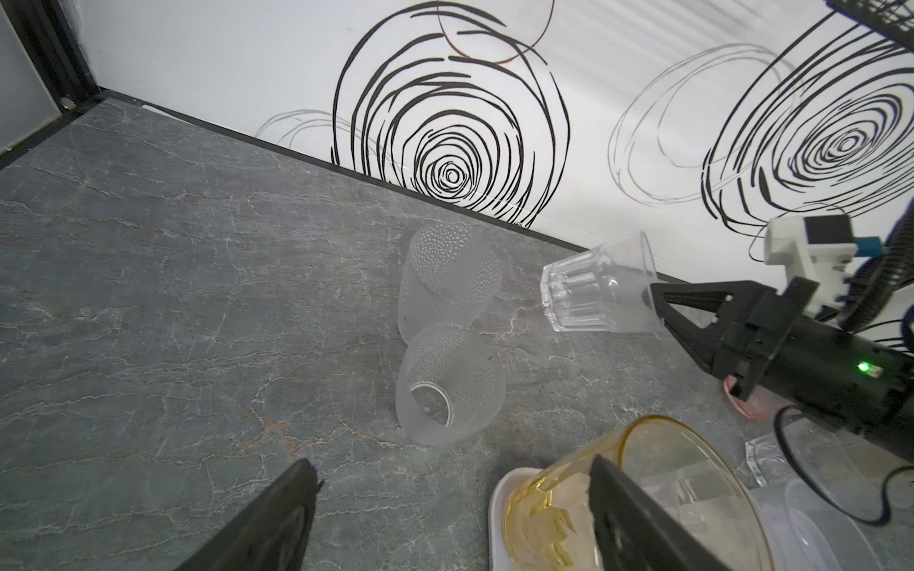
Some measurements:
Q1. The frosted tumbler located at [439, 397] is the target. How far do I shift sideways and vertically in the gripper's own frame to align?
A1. Left: 1.0 cm; down: 12.0 cm

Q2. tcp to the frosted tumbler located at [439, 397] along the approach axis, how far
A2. 15.3 cm

